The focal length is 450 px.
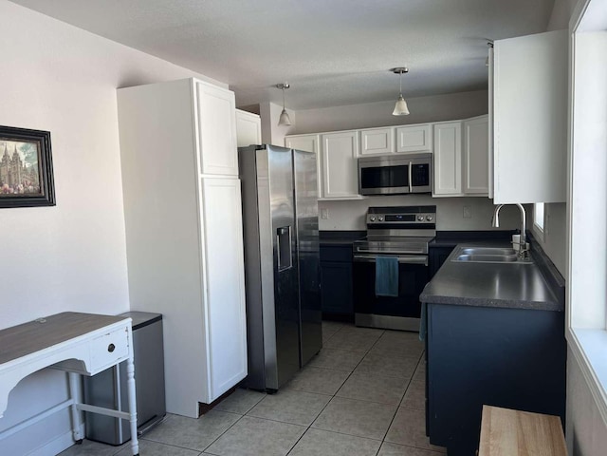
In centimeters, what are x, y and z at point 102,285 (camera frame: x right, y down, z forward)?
(-124, 36, 279)

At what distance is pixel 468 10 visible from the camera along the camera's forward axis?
2.57 meters

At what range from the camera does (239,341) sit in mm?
3098

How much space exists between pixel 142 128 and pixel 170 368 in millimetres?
1533

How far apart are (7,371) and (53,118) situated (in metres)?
1.40

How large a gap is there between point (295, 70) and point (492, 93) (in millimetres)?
1911

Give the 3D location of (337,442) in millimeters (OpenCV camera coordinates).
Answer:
(190, 1208, 2547)

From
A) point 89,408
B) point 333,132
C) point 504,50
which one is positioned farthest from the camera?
point 333,132

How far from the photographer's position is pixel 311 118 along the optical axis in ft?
17.8

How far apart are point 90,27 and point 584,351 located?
2.92 metres

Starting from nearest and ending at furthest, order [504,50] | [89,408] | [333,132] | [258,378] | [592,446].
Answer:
[592,446], [504,50], [89,408], [258,378], [333,132]

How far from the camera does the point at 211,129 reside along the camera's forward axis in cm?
280

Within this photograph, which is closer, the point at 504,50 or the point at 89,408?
the point at 504,50

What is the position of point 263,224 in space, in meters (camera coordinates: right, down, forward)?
(-0.28, -0.02, 3.11)

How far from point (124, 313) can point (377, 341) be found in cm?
232

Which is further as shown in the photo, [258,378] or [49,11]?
[258,378]

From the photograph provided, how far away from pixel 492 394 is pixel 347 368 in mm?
1603

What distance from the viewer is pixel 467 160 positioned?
440 cm

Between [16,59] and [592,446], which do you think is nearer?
[592,446]

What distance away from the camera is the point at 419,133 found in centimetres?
458

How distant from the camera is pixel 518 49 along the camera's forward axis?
82.0 inches

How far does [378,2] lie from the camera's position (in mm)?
2408

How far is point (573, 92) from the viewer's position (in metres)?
1.69
